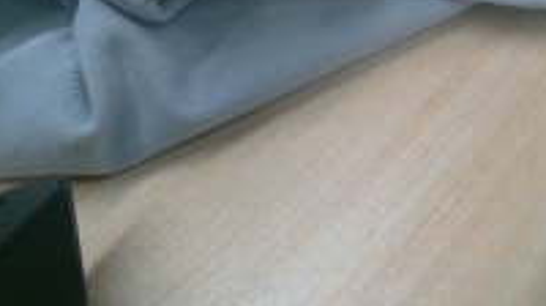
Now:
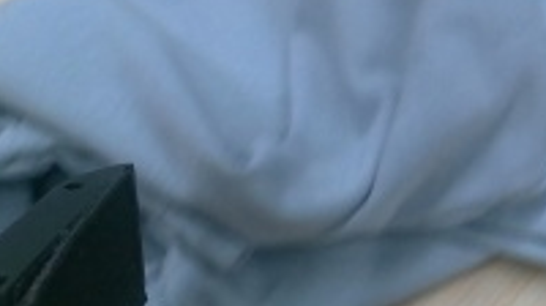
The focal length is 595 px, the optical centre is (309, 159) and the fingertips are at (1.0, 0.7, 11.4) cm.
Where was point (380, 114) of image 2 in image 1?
out of view
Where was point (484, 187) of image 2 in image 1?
out of view
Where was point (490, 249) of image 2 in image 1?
[456, 1]
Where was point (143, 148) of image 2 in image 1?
out of view
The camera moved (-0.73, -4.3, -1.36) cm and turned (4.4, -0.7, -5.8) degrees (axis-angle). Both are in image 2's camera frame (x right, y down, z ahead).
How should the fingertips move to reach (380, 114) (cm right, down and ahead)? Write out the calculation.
Same point in image 1: out of view, so can't triangulate
Estimated depth ~ 10.3 cm
Right of the camera = (x - centre x) * depth / focal length = (380 - 309) * 10.3 / 595 = 1.2 cm
Down from the camera = (y - centre y) * depth / focal length = (114 - 159) * 10.3 / 595 = -0.8 cm
From the fingertips = (right, down, depth) - fingertips = (1.2, -0.8, 10.3) - (1.0, 0.7, 11.4) = (0.2, -1.5, -1.1) cm
Would the fingertips close on that exact spot? maybe
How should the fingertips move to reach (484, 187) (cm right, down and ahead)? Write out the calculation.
Same point in image 1: out of view, so can't triangulate
Estimated depth ~ 11.1 cm
Right of the camera = (x - centre x) * depth / focal length = (484 - 309) * 11.1 / 595 = 3.3 cm
Down from the camera = (y - centre y) * depth / focal length = (187 - 159) * 11.1 / 595 = 0.5 cm
From the fingertips = (right, down, depth) - fingertips = (3.3, 0.5, 11.1) - (1.0, 0.7, 11.4) = (2.3, -0.2, -0.3) cm
Would the fingertips close on that exact spot? maybe
